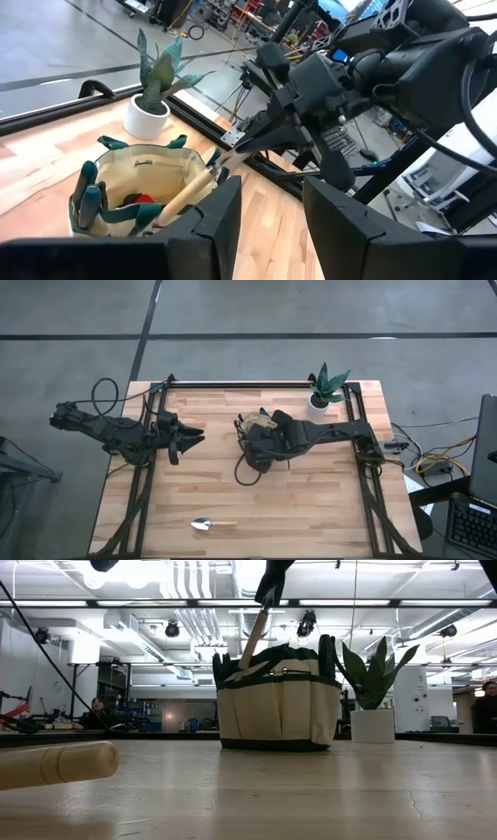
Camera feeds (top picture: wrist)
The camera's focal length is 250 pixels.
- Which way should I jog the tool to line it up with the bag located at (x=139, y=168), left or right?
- From what I can see, left.
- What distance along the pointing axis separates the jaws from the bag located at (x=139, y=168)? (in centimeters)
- Something like 27.1 centimeters.
